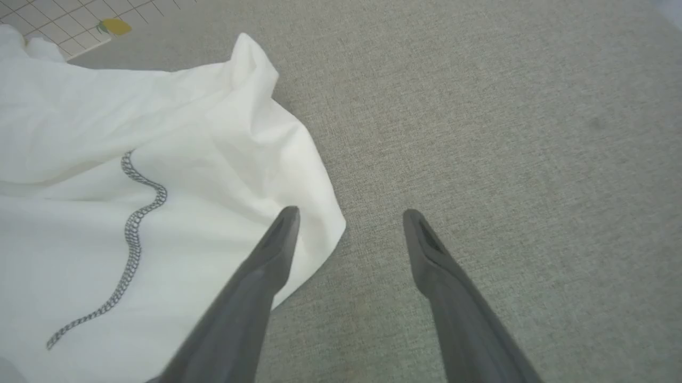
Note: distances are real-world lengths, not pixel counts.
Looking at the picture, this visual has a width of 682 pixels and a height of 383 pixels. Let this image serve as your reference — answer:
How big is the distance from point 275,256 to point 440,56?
0.164 meters

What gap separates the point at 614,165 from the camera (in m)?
0.134

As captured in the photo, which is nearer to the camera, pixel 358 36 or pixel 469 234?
pixel 469 234

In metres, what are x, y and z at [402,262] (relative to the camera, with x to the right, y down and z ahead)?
(0.030, 0.035, 0.129)

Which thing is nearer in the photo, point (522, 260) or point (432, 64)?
point (522, 260)

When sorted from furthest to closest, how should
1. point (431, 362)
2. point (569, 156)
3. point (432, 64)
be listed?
point (432, 64), point (569, 156), point (431, 362)

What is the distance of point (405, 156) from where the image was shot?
0.481 feet

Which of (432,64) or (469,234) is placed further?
(432,64)

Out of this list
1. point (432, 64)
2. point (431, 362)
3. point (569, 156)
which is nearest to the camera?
point (431, 362)

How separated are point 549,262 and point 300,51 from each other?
0.198 meters

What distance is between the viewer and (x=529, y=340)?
0.113 meters

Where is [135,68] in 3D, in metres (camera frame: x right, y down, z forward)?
(-0.171, -0.103, 0.211)

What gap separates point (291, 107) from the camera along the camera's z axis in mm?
169

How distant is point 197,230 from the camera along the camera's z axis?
0.478ft

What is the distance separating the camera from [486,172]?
0.457 feet

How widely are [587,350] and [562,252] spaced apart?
43 mm

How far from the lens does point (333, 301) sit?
5.03 inches

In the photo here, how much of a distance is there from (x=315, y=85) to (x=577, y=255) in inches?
6.80

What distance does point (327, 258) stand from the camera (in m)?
0.135

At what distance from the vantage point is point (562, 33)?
0.552ft

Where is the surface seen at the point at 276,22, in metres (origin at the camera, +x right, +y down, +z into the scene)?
(-0.051, -0.135, 0.206)

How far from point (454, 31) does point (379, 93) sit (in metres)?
0.074

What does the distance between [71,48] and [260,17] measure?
784 millimetres
